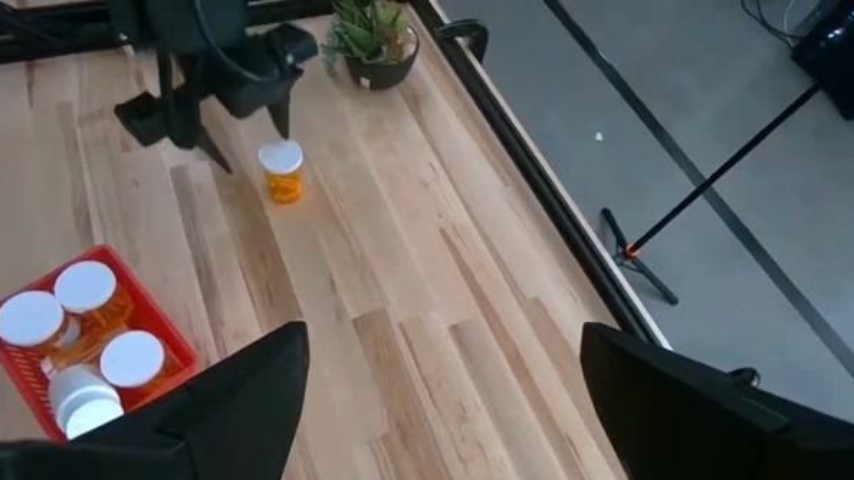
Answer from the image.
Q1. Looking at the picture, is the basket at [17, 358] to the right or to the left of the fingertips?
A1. left

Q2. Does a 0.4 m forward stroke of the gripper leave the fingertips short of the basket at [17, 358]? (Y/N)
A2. N

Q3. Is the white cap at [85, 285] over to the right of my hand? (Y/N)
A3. N

